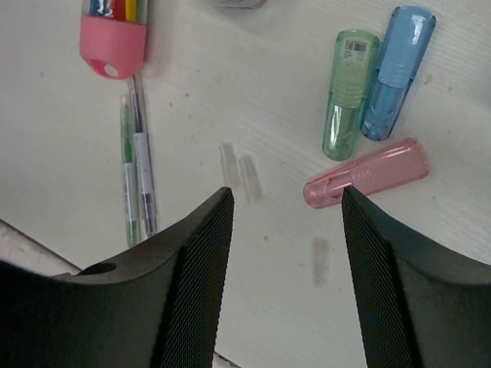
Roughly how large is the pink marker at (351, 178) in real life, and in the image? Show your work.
True size ≈ 8.4 cm
Opposite edges: (304, 195), (425, 154)
Size in the image = √((425 − 304)² + (195 − 154)²) = 128 px
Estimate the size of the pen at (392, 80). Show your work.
True size ≈ 8.4 cm
Opposite edges: (373, 139), (417, 7)
Size in the image = √((417 − 373)² + (139 − 7)²) = 139 px
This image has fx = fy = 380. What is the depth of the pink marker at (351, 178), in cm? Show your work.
Depth = focal length × true size ÷ size in the image = 380 × 8.4 ÷ 128 = 24.9 cm
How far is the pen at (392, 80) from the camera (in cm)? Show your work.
Depth = focal length × true size ÷ size in the image = 380 × 8.4 ÷ 139 = 23.0 cm
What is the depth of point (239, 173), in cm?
28.6
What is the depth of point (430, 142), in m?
0.25
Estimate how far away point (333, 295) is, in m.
0.28
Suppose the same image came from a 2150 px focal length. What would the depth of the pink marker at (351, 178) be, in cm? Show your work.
Depth = focal length × true size ÷ size in the image = 2150 × 8.4 ÷ 128 = 141.1 cm
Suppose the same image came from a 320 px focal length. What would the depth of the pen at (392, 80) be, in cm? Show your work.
Depth = focal length × true size ÷ size in the image = 320 × 8.4 ÷ 139 = 19.3 cm
